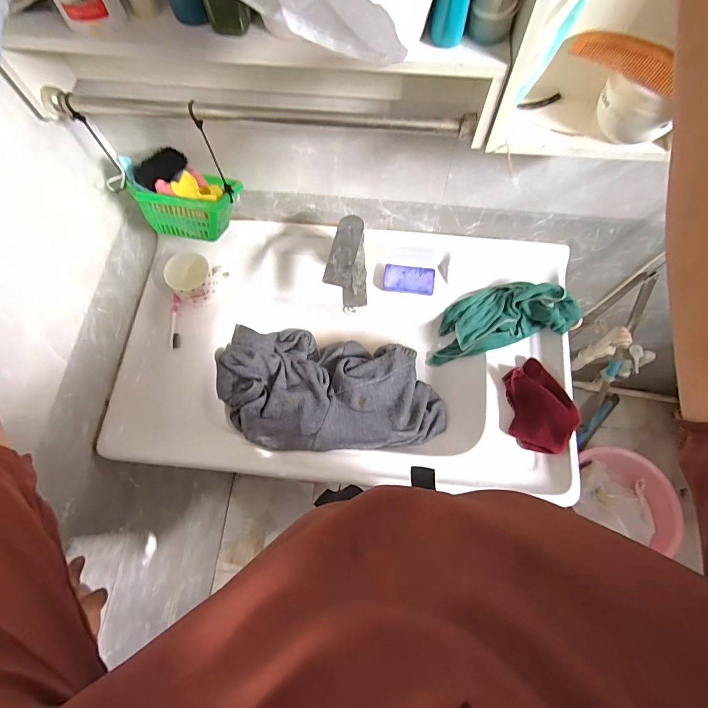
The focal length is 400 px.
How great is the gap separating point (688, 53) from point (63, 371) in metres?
0.755

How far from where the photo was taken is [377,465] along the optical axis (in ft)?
2.186

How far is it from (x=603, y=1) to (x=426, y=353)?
58.5cm

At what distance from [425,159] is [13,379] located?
2.157ft

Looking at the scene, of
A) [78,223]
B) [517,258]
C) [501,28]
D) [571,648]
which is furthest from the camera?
[517,258]

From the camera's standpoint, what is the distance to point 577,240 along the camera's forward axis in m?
0.750

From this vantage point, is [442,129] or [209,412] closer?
[442,129]

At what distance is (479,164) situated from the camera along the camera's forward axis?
60.7 cm

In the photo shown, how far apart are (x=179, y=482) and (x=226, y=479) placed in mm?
349

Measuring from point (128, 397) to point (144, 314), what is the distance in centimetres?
16.5

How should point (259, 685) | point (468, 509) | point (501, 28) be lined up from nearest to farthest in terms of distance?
point (259, 685) → point (468, 509) → point (501, 28)

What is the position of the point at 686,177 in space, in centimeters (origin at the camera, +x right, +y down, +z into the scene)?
(19.5, -10.4, 23.0)

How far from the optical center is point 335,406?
2.411 feet

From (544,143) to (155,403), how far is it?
717mm

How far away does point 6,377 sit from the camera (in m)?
0.513

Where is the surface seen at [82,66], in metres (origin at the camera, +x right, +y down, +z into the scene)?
(-0.357, -0.379, 0.532)

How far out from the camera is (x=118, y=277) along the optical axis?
70.9cm

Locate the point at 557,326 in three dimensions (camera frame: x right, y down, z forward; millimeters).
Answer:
(369, -49, 709)

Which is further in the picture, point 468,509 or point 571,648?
point 468,509

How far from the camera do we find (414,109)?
1.762ft

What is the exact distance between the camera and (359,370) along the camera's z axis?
0.777 metres

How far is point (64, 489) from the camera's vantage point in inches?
24.29

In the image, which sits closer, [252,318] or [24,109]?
[24,109]
